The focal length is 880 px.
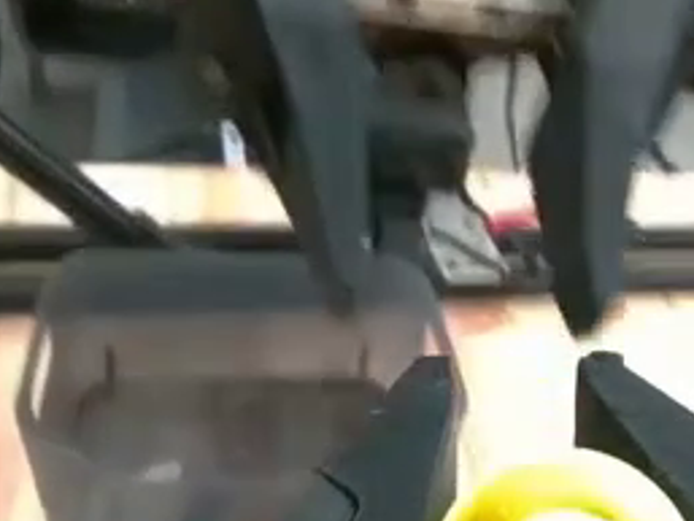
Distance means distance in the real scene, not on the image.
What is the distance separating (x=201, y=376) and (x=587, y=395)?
43.8 cm

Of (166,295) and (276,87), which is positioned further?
(166,295)

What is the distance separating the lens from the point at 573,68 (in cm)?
16.2

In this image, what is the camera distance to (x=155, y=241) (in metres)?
0.535

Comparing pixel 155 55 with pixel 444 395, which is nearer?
pixel 444 395

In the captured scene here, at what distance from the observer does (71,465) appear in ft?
1.222

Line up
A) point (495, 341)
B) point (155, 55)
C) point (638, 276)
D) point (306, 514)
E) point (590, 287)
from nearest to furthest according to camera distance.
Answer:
1. point (306, 514)
2. point (590, 287)
3. point (155, 55)
4. point (495, 341)
5. point (638, 276)

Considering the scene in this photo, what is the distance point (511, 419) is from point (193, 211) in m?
0.293

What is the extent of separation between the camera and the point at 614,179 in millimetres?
147

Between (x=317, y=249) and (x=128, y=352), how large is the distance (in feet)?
1.255

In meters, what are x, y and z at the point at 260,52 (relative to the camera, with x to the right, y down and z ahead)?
(-0.015, -0.036, 0.156)

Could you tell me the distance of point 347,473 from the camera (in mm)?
74

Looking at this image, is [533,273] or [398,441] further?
[533,273]

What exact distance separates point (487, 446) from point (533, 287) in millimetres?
157

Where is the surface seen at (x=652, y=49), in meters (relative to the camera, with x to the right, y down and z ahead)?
(0.056, -0.039, 0.156)

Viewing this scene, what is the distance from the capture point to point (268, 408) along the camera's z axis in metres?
0.503

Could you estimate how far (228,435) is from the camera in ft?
1.587

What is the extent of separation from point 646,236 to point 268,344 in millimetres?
335

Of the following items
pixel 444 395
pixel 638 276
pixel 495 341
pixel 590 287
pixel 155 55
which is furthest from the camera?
pixel 638 276

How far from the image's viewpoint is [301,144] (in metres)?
0.145

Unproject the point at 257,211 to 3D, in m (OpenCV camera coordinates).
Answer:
(-0.065, -0.037, 0.683)

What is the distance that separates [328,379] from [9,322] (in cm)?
19.2

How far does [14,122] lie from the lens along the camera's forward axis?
490 millimetres
